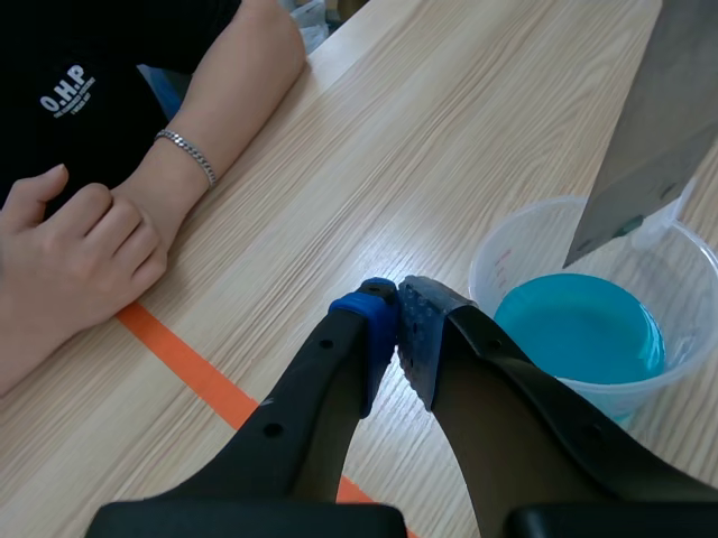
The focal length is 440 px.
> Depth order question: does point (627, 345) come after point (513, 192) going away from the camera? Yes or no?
no
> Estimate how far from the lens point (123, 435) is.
It's roughly 29.1 centimetres from the lens.
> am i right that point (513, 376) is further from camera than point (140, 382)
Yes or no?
no
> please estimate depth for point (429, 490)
Maybe 22.5 centimetres.
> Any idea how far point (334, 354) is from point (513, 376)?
Roughly 3.3 centimetres in a straight line.
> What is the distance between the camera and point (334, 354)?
8.6 centimetres, roughly.
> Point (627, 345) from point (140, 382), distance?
I'd say 30.7 centimetres.
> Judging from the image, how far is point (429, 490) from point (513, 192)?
Best guess: 21.1 centimetres.
